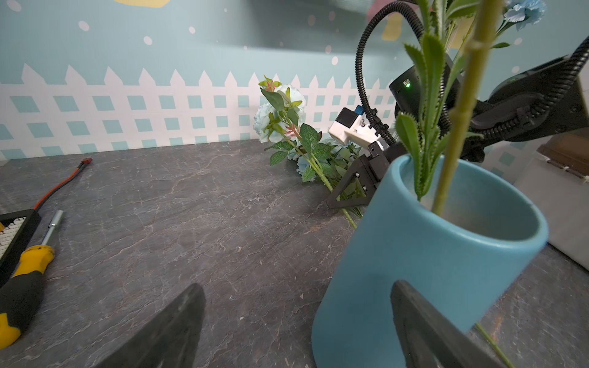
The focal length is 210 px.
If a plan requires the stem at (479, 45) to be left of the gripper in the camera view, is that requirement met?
no

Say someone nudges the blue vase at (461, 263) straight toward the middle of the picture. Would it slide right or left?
left

